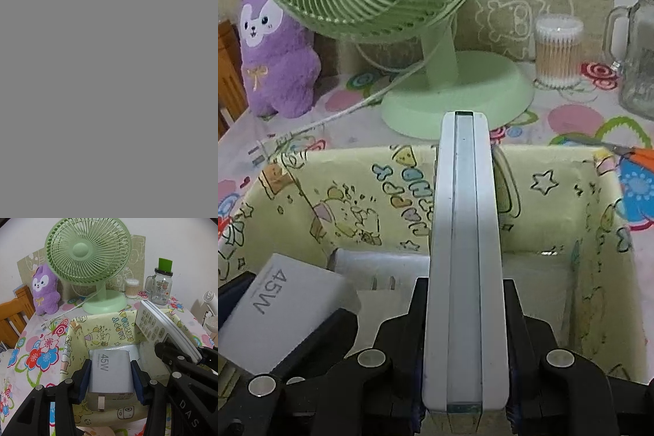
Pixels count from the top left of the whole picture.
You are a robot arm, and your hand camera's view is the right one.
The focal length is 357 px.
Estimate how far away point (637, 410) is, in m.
0.062
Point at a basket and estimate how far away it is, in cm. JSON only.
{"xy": [611, 268], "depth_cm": 12.9}
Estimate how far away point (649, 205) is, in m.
0.256
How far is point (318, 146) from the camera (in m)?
0.368
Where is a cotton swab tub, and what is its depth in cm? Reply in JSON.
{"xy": [558, 51], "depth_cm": 35.6}
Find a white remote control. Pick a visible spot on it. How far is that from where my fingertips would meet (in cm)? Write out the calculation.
Where the fingertips would meet: pixel (467, 299), depth ~ 12.9 cm
White remote control: pixel (464, 245), depth ~ 10.2 cm
Ahead = object depth - fingertip depth = 10.2 - 12.9 = -2.7 cm
Right of the fingertips ~ -0.1 cm
Down from the fingertips ~ -2.4 cm
Straight-line distance = sqrt(ahead**2 + right**2 + down**2) = sqrt((-2.7)**2 + (-0.1)**2 + (-2.4)**2) = 3.6 cm
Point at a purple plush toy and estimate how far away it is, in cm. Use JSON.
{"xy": [276, 53], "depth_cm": 37.6}
